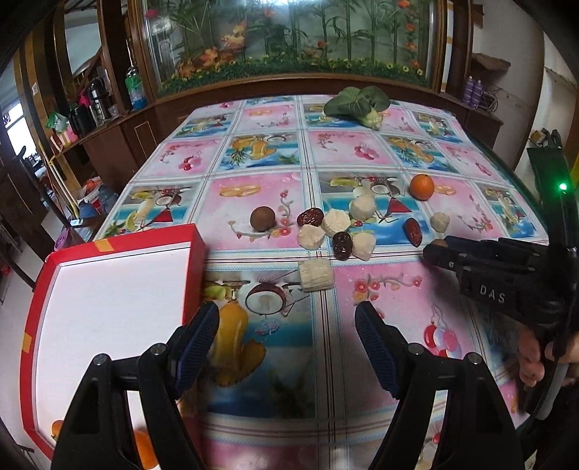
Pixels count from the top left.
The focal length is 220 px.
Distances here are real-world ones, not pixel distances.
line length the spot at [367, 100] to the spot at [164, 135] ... 132.7 centimeters.
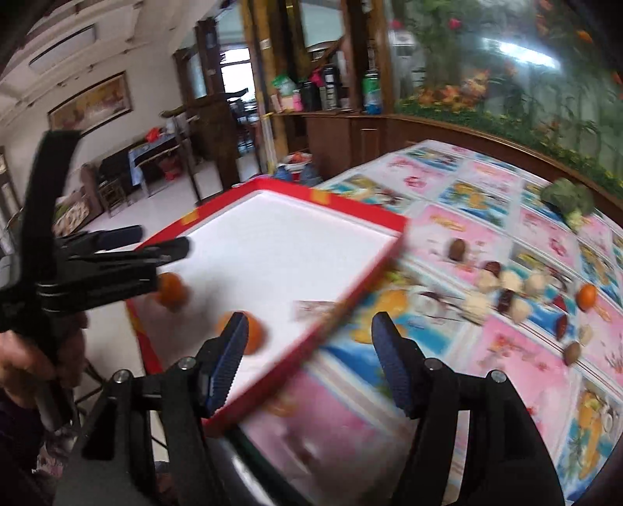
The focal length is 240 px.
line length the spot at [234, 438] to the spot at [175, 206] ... 276.6 centimeters.
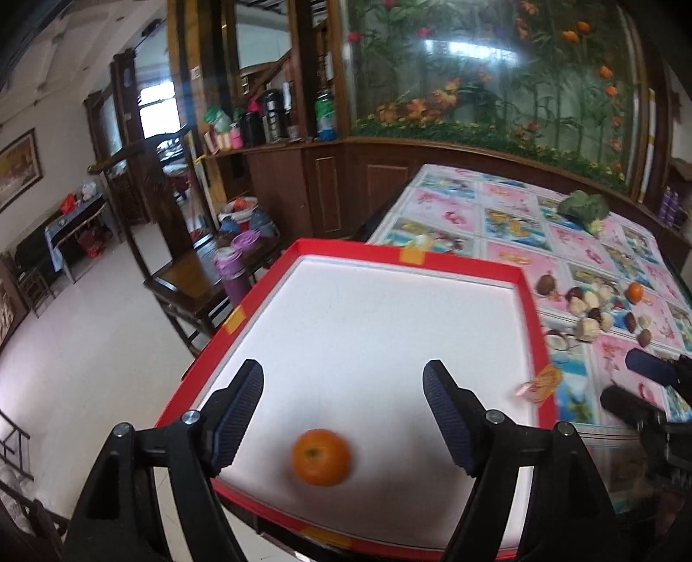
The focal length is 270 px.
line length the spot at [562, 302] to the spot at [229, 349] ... 37.5 centimeters.
